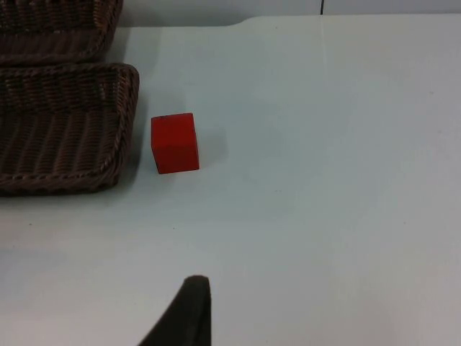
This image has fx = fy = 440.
Prompt: For a narrow frame that holds only half the photo, left or right, which half should go in so the part of the wicker basket seen at (68, 114) is included?
Response: left

Prompt: Going by the picture, should the wicker basket seen at (68, 114) be shifted right or left to make it more off-centre?
Response: left

